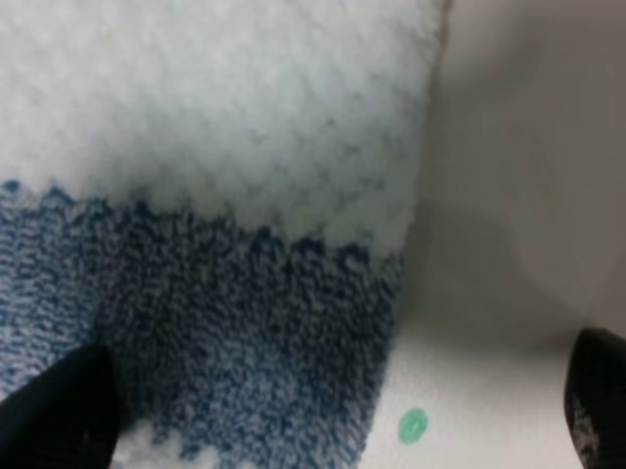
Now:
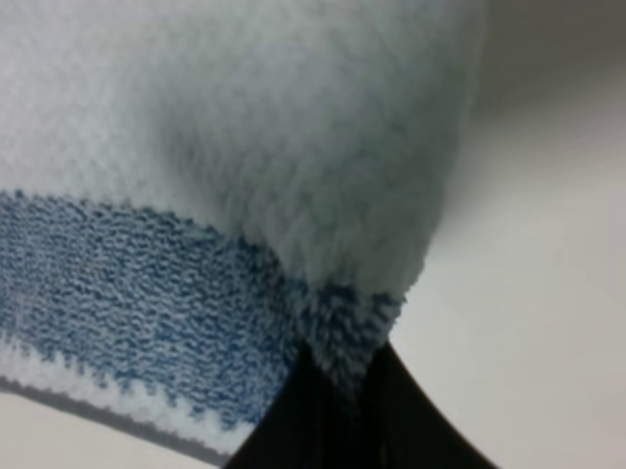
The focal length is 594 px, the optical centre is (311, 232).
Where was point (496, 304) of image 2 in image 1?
out of view
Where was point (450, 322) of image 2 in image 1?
out of view
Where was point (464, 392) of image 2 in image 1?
out of view
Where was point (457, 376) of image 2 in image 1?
out of view
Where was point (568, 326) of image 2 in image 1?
out of view
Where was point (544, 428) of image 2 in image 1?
out of view
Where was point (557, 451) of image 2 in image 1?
out of view
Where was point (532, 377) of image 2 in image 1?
out of view
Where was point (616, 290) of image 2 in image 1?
out of view
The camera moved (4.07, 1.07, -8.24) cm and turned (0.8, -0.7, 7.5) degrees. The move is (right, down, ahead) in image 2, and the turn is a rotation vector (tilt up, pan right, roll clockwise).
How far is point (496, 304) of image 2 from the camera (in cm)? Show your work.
Match in image 1: out of view, so can't triangulate
Depth by eye ≈ 19.5 cm
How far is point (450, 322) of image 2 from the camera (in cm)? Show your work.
Match in image 1: out of view, so can't triangulate
Depth by eye ≈ 19.9 cm
